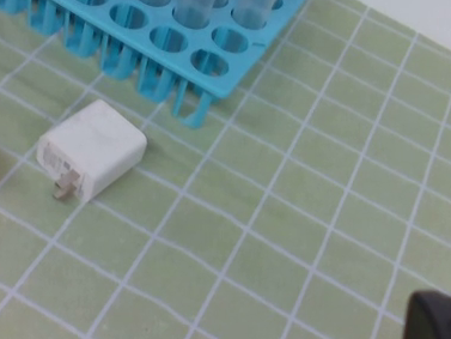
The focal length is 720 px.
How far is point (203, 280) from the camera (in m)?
0.428
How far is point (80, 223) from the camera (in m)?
0.431
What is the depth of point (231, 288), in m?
0.430
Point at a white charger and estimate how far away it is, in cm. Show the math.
Location: (92, 147)
Endpoints: (53, 178), (127, 120)
Span in pixels = √((127 − 53)² + (178 − 120)²) = 94 px
Real span ≈ 5.9 cm
Distance from the camera = focal length × real span ÷ span in pixels = 720 × 5.9 ÷ 94 = 45.2 cm
